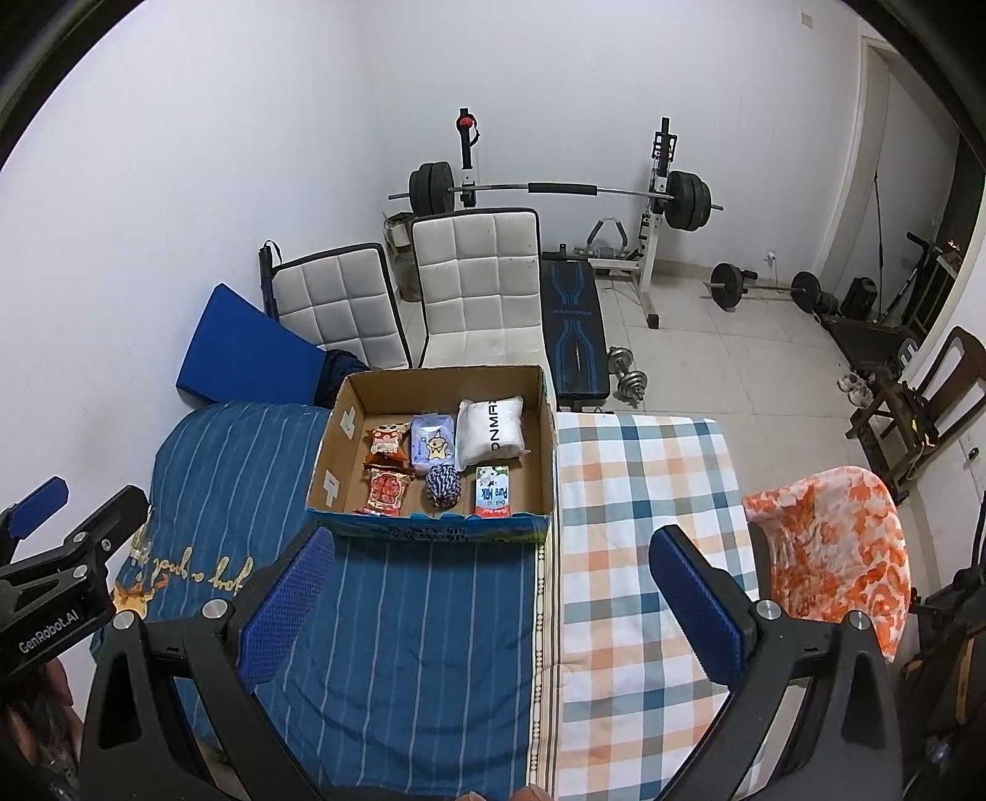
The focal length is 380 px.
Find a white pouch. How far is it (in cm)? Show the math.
Pixel: (487, 426)
Opposite edges: (455, 436), (520, 429)
Span in pixels = √((520 - 455)² + (436 - 429)²) = 65 px
Actual span ≈ 10.4 cm
Depth = focal length × actual span / span in pixels = 380 × 10.4 / 65 = 60.8 cm
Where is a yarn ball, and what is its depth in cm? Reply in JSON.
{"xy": [443, 485], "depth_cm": 53.6}
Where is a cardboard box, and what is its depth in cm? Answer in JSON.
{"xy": [374, 398], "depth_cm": 65.3}
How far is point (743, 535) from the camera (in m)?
0.489
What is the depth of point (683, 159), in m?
1.538
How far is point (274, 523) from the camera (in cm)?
55.3
